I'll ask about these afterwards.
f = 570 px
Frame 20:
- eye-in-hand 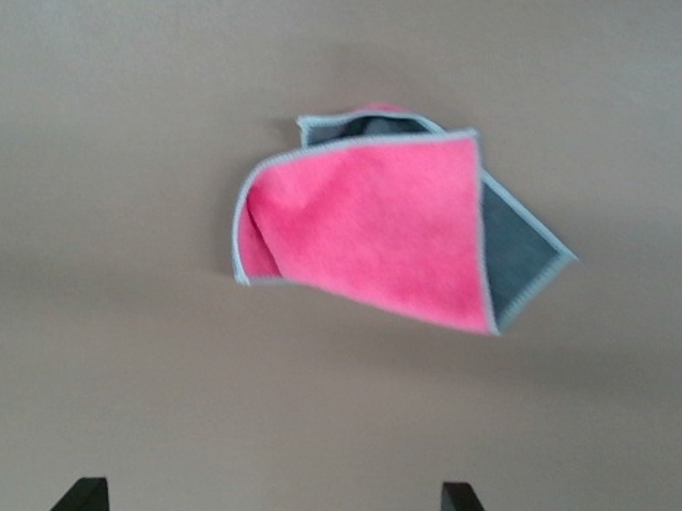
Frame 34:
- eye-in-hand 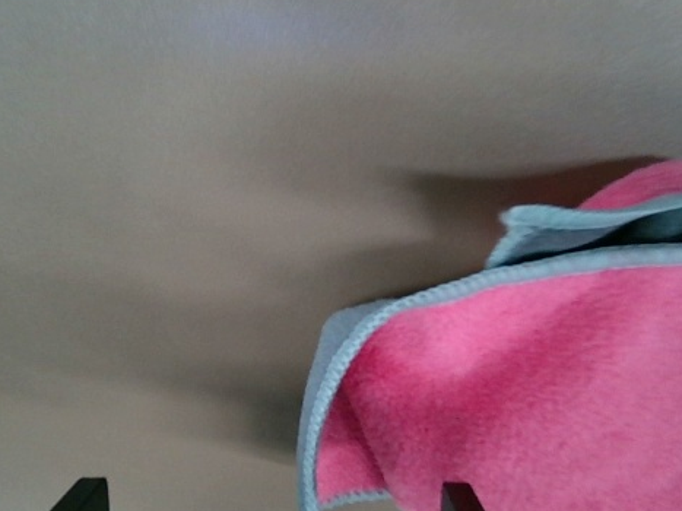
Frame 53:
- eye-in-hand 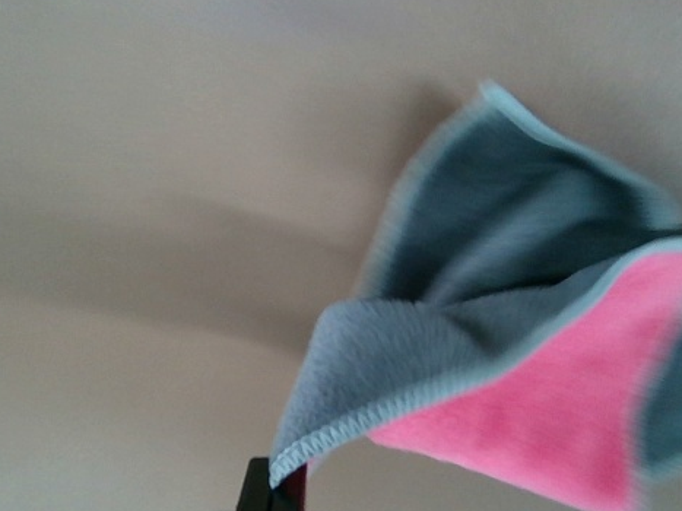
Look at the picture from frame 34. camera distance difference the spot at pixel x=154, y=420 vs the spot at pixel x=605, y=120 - 1.7 inches
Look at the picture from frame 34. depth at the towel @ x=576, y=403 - 6.6 inches
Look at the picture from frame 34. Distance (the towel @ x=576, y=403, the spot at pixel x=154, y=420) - 5.7 inches
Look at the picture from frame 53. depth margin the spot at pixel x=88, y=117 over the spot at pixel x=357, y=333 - 1.8 inches
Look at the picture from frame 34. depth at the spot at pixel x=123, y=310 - 7.3 inches
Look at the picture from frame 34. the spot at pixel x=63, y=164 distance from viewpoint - 6.6 inches
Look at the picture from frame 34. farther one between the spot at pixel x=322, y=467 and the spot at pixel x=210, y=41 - the spot at pixel x=322, y=467
